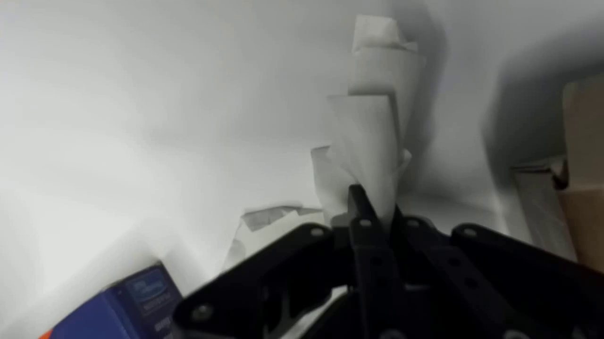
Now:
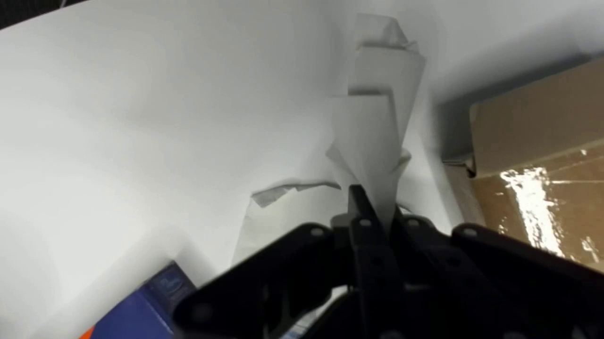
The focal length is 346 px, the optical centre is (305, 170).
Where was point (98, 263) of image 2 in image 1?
[79, 255]
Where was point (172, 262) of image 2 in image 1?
[158, 263]
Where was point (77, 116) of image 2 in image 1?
[73, 84]
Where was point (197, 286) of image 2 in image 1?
[185, 292]
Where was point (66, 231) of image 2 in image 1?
[50, 214]
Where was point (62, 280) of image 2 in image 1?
[41, 269]
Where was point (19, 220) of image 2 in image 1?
[6, 197]
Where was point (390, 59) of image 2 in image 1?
moved
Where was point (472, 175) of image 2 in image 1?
[560, 186]
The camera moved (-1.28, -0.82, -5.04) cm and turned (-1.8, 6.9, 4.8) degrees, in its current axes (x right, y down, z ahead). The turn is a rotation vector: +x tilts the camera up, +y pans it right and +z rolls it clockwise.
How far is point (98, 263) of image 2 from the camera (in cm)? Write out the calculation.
In image 1: (79, 255)
Lens distortion: small
Without the rotation = (79, 255) rotated by (1.8, -6.9, -4.8) degrees = (25, 273)
Parallax in x = 25 - 98 = -73 px
Pixels from centre = 25 - 305 = -280 px
Depth = (focal length · move right - pixels from centre · move ahead) / parallax = (346 · (-1.28) - (-280) · (-5.04)) / (-73) = (-442.88 - 1411.2) / (-73) = -1854.08 / (-73) = 25.4 cm
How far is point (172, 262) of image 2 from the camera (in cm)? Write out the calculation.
In image 1: (158, 263)
Lens distortion: small
Without the rotation = (158, 263) rotated by (1.8, -6.9, -4.8) degrees = (116, 271)
Parallax in x = 116 - 172 = -56 px
Pixels from centre = 116 - 305 = -189 px
Depth = (focal length · move right - pixels from centre · move ahead) / parallax = (346 · (-1.28) - (-189) · (-5.04)) / (-56) = (-442.88 - 952.56) / (-56) = -1395.44 / (-56) = 24.9 cm
